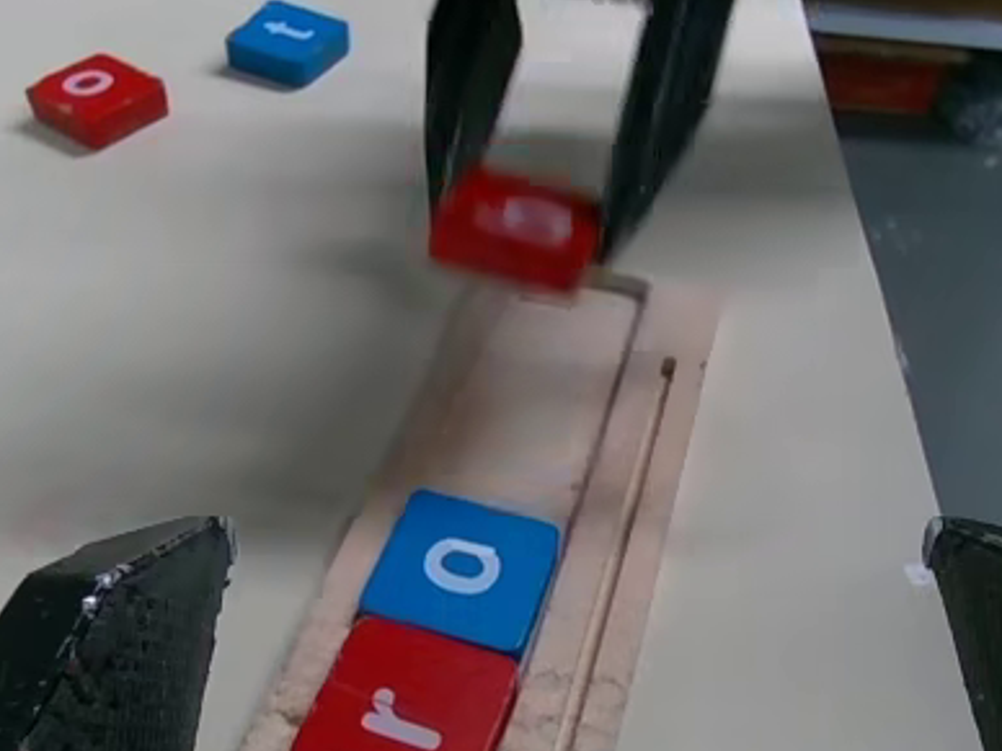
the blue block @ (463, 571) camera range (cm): 19.0
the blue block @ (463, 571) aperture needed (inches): 1.2
